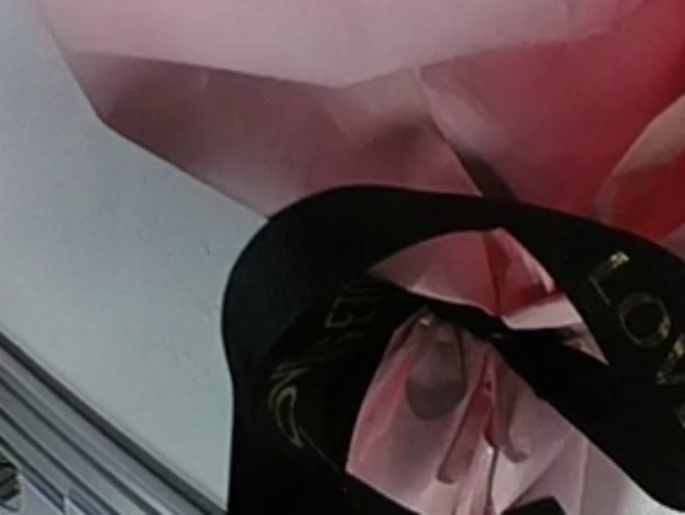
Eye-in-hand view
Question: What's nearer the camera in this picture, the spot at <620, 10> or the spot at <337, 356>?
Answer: The spot at <620, 10>.

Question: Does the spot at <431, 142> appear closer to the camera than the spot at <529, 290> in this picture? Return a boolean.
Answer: True

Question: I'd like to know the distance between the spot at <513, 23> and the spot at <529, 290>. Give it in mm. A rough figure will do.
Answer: 71 mm.

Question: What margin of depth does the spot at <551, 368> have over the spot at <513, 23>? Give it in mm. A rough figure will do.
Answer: 58 mm.

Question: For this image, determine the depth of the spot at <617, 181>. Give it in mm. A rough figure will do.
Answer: 119 mm.

